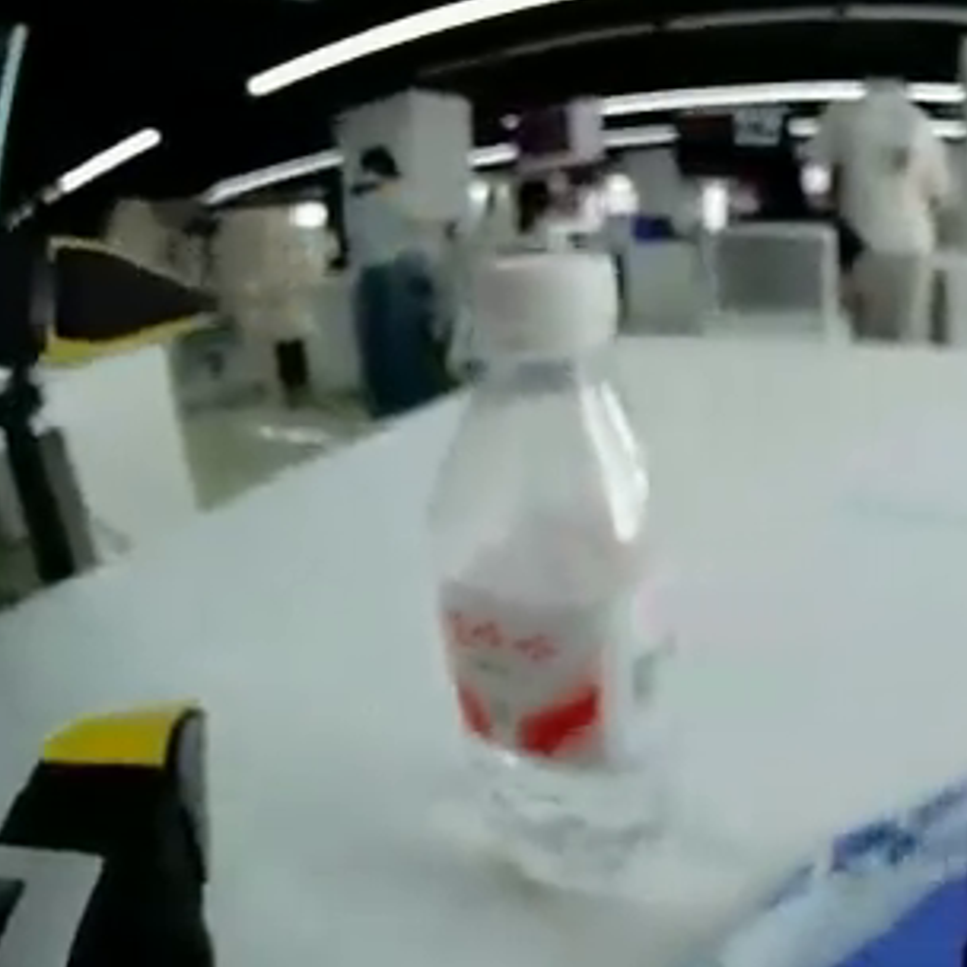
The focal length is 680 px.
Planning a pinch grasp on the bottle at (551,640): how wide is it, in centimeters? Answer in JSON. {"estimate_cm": 4.6}
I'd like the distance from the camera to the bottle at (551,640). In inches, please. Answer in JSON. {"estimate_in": 5.3}
